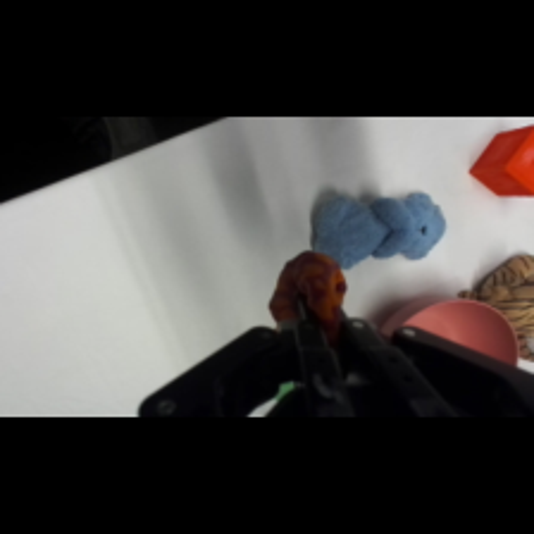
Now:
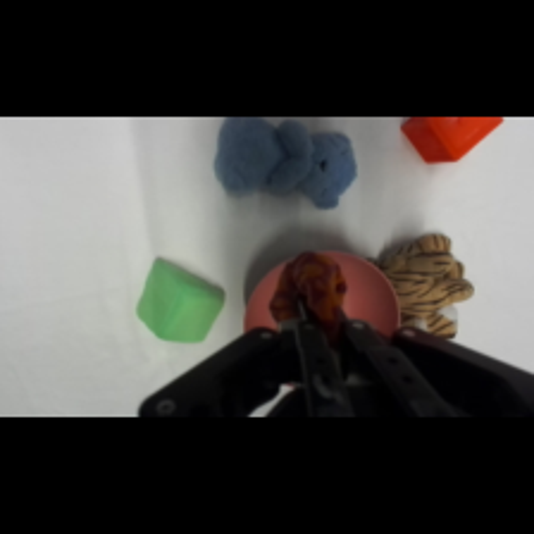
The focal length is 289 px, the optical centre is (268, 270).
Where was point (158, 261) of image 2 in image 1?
hidden
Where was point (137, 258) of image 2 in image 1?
hidden
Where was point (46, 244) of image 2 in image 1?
[174, 348]
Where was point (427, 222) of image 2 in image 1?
[510, 246]
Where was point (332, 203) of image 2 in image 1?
[424, 254]
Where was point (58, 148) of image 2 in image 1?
[175, 265]
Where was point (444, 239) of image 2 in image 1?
[532, 259]
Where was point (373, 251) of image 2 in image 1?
[465, 284]
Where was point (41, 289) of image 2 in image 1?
hidden
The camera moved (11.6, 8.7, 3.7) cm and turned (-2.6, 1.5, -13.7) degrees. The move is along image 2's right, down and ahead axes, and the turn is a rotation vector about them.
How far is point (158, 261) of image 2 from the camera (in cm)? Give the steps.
In image 1: hidden, so can't triangulate
Depth ≈ 35.9 cm
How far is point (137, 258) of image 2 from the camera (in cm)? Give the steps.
In image 1: hidden, so can't triangulate
Depth ≈ 36.2 cm
